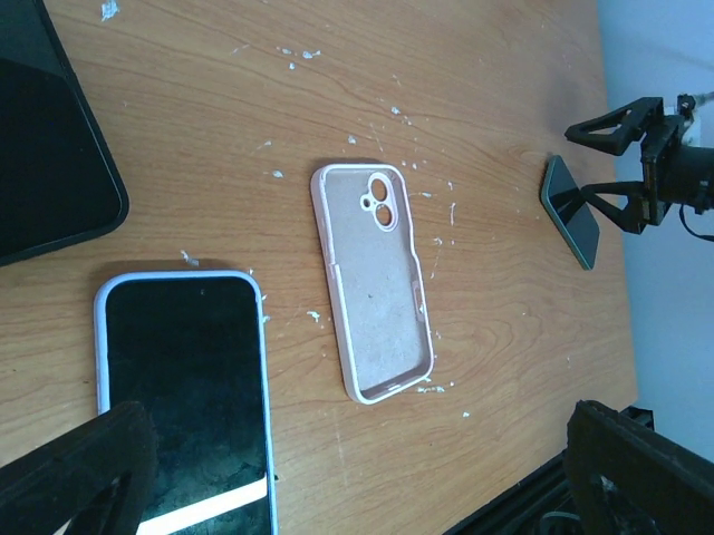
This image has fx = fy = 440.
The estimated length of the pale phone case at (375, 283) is 0.153 metres.
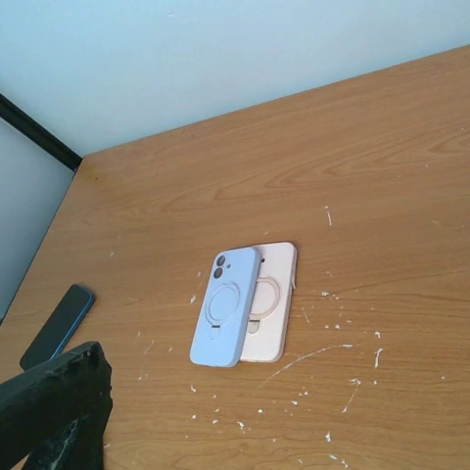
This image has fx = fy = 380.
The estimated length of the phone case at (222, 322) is 0.150 metres.
